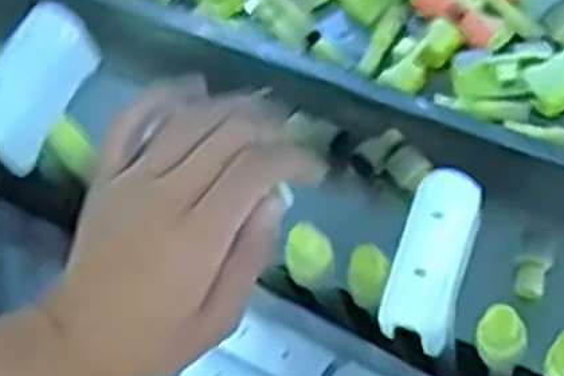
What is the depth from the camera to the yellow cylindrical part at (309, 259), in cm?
54.1
